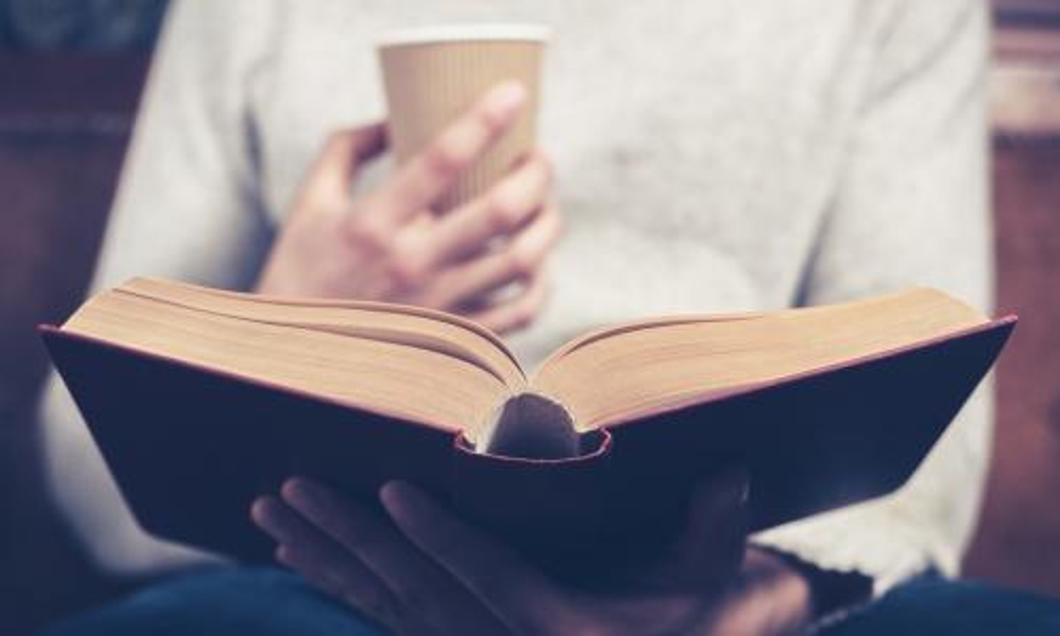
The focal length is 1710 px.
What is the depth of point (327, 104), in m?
0.96
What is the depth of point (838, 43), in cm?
94.8
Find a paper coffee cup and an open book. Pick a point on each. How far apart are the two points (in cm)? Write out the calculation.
Paper coffee cup: at (454, 85), depth ≈ 75.0 cm
Open book: at (509, 422), depth ≈ 58.2 cm
Difference across the image ≈ 14.0 cm
Depth difference = 75.0 - 58.2 = 16.8 cm
Distance = √(difference across the image² + depth difference²) = √(14.0² + 16.8²) = 21.9 cm
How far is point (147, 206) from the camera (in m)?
0.94
